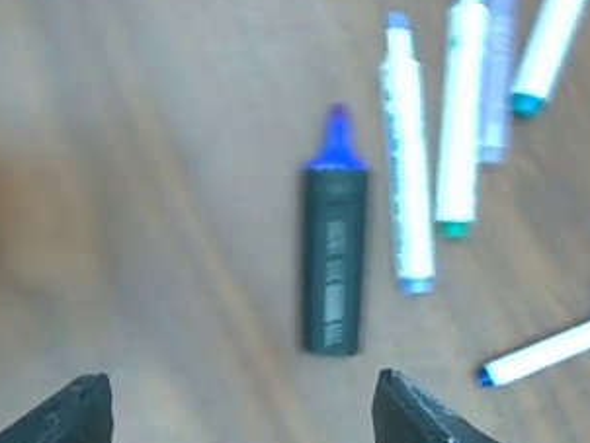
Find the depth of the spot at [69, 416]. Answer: It's 11.3 centimetres away.
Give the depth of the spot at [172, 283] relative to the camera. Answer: The spot at [172, 283] sits about 31.2 centimetres away.
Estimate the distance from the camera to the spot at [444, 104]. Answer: The depth is 32.3 centimetres.
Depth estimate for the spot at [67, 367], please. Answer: 30.7 centimetres, roughly.
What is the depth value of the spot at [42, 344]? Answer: Approximately 30.7 centimetres.
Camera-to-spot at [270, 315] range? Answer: Depth: 31.3 centimetres.
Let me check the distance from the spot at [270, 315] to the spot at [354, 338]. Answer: The distance is about 3.6 centimetres.
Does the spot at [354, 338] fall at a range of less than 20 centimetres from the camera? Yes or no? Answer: no
